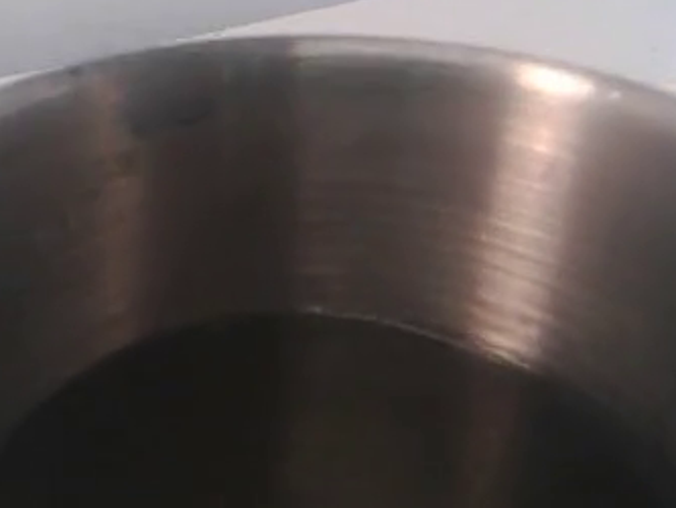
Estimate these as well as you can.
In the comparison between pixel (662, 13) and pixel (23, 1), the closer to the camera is pixel (23, 1).
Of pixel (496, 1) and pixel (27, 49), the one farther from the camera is pixel (496, 1).
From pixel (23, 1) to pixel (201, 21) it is 95mm.
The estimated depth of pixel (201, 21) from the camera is 503mm.
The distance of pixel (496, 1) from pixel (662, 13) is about 81mm.
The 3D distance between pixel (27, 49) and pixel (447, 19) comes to 206mm.
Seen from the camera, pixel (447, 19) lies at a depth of 505mm.
